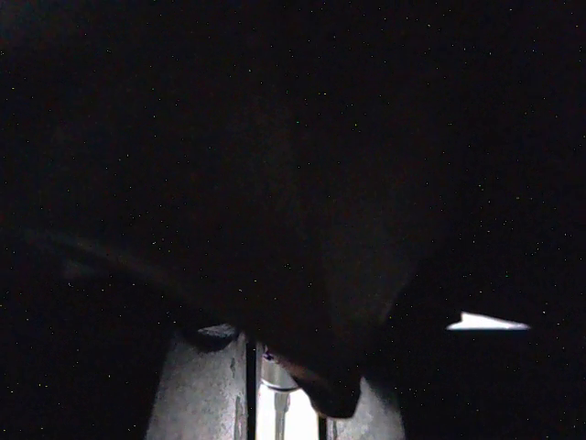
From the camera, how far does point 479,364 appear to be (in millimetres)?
32

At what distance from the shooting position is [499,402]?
0.030 m

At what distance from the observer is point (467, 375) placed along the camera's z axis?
0.104 feet

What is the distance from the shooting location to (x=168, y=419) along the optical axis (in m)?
0.030

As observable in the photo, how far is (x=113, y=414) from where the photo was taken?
1.17 inches

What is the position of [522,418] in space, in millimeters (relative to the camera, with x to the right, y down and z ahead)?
(19, 16, 29)

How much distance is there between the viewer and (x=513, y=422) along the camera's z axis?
29 millimetres

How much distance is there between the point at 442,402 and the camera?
3.0 centimetres

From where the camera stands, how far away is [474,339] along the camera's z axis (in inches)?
1.32

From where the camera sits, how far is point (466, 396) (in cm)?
3.0
